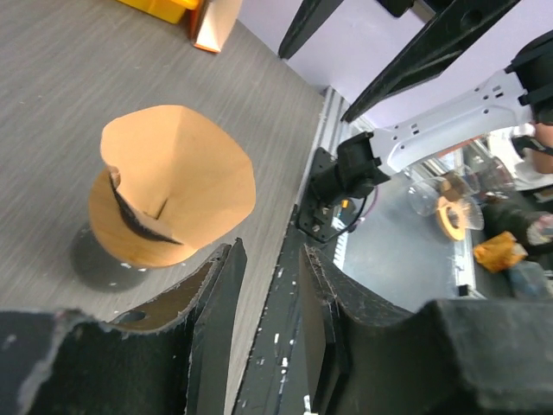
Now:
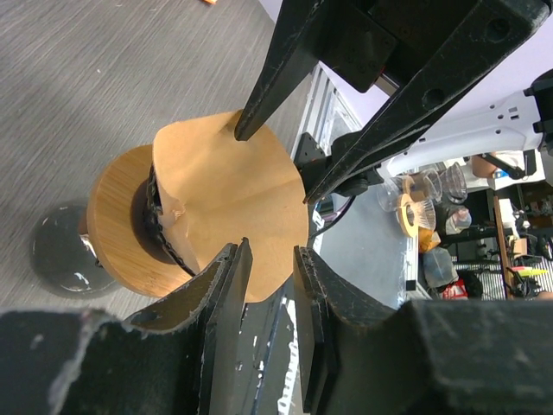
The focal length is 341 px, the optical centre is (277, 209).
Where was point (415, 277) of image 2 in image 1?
[469, 283]
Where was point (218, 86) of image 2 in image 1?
[227, 117]
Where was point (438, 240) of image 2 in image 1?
[523, 253]
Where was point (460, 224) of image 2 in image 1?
[547, 232]
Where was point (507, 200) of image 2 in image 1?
out of view
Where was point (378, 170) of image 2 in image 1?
[379, 168]
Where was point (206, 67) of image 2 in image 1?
[215, 103]
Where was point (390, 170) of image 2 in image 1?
[393, 166]
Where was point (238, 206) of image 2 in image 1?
[203, 191]
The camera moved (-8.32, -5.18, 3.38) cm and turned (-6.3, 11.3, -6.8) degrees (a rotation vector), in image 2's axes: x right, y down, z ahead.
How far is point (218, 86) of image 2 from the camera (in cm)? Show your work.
In image 1: (227, 117)
Lens distortion: small
Without the rotation = (227, 117) rotated by (6.3, -11.3, 6.8) degrees = (167, 60)
Disparity in x = 167 - 218 = -51 px
Pixels from centre = 167 - 277 = -110 px
Depth = (focal length × move right - pixels from centre × move ahead) / disparity = (341 × (-8.32) - (-110) × 3.38) / (-51) = (-2837.12 - (-371.8)) / (-51) = -2465.32 / (-51) = 48.3 cm
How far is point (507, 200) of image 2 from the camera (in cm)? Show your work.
In image 1: out of view, so can't triangulate
Depth by eye ≈ 283.1 cm
